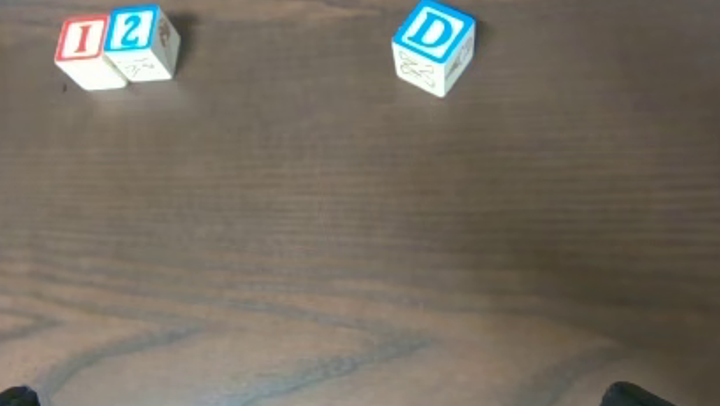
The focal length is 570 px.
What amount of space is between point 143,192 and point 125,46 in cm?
7.9

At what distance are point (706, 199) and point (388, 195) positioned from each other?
0.141 metres

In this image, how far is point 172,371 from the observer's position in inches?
10.58

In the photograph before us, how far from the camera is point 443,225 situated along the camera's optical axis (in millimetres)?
277

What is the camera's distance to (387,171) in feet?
0.954

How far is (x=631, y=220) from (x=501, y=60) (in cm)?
10.2

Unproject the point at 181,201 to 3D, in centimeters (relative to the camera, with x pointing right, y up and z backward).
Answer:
(-9.6, 0.1, -30.1)

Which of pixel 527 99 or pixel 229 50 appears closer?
pixel 527 99

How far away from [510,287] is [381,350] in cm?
6.5

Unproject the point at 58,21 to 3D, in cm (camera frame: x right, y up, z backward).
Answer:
(-19.7, 11.8, -35.9)

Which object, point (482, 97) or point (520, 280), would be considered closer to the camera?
point (520, 280)

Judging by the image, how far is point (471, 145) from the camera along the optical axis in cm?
28.9

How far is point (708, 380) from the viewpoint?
0.239m

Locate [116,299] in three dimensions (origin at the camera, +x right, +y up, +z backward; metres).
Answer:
(-0.127, -0.050, -0.286)

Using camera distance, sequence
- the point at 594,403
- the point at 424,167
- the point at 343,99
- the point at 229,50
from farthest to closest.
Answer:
1. the point at 229,50
2. the point at 343,99
3. the point at 424,167
4. the point at 594,403

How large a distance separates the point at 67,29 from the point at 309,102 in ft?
0.476

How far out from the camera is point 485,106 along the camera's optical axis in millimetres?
296

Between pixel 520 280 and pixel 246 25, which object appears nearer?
pixel 520 280

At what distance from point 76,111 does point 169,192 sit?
3.47 inches

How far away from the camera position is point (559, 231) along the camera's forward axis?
0.880 feet

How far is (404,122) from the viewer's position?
0.299 metres

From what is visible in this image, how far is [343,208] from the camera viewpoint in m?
0.287

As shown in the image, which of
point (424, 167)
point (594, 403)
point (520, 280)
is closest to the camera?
point (594, 403)
